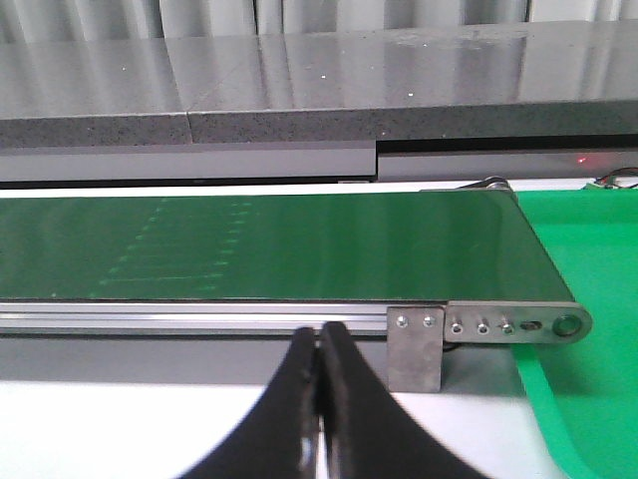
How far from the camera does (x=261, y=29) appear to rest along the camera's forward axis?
1.171 metres

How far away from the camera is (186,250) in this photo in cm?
35.4

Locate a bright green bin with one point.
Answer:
[588,300]

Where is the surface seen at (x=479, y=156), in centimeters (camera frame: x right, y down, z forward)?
(19.6, -8.6, 58.9)

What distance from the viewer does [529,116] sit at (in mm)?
542

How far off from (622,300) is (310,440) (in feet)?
1.297

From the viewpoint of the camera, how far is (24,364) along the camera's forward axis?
36.4 centimetres

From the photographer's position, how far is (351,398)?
0.081 metres

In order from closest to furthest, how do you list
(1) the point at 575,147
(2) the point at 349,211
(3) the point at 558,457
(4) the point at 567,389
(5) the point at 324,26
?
(3) the point at 558,457, (4) the point at 567,389, (2) the point at 349,211, (1) the point at 575,147, (5) the point at 324,26

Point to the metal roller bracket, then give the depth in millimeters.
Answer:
[488,325], 286 millimeters

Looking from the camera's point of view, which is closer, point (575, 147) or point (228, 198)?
point (228, 198)

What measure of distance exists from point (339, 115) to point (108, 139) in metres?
0.280

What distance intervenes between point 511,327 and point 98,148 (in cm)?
52.9

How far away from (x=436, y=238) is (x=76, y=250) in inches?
10.36

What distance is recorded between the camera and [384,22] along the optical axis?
1141mm

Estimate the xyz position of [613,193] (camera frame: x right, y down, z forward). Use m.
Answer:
(0.287, -0.034, 0.477)

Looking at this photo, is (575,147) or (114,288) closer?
(114,288)

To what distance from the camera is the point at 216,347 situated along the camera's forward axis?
0.370m

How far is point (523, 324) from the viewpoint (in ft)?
0.934
